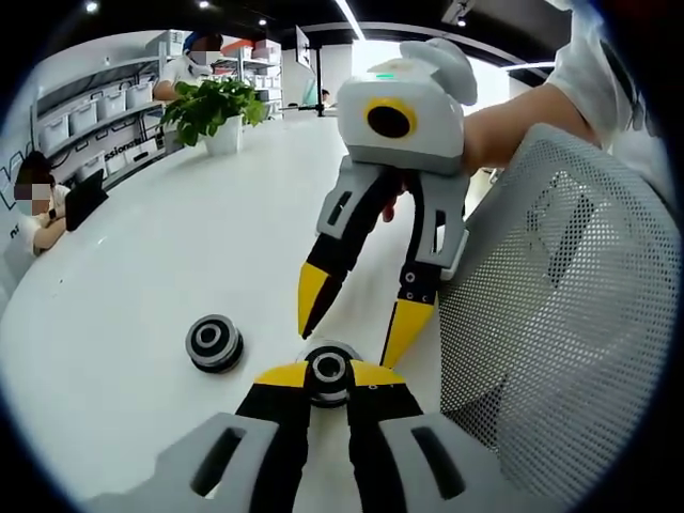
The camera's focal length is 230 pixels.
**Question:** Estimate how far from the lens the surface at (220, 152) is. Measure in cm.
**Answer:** 63.6 centimetres.

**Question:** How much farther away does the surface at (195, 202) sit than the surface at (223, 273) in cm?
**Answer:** 13.7 centimetres.

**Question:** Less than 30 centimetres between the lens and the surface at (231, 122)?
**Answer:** No.

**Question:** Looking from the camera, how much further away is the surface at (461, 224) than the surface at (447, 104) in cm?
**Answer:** 3.6 centimetres.

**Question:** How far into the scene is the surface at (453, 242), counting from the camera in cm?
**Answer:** 11.8 centimetres.

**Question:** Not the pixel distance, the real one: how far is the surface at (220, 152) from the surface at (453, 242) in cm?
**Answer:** 78.6 centimetres.

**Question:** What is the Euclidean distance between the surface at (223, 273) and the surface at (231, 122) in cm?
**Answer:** 64.5 centimetres.

